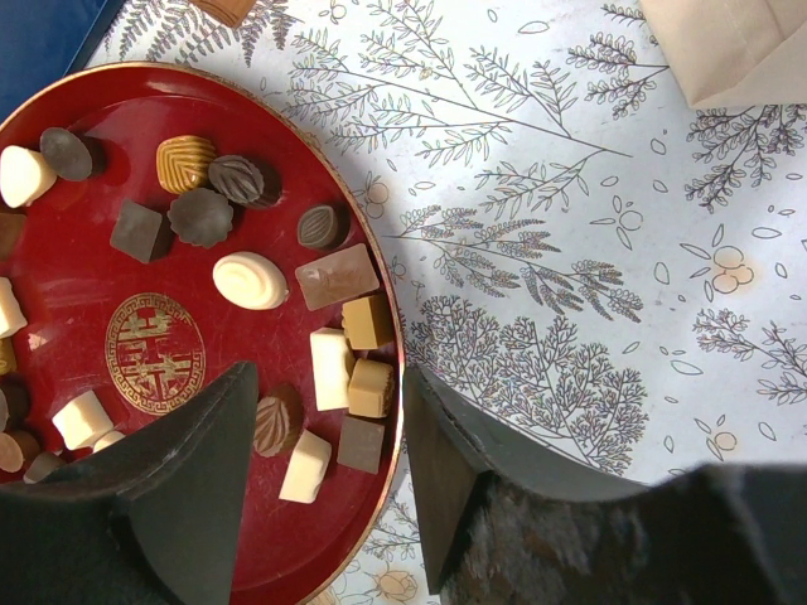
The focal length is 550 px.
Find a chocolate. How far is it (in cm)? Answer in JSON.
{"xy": [336, 277], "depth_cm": 24.5}
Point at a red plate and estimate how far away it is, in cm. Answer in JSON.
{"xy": [135, 103], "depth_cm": 29.1}
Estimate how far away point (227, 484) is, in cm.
10.8
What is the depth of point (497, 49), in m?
0.226
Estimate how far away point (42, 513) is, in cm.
4.4
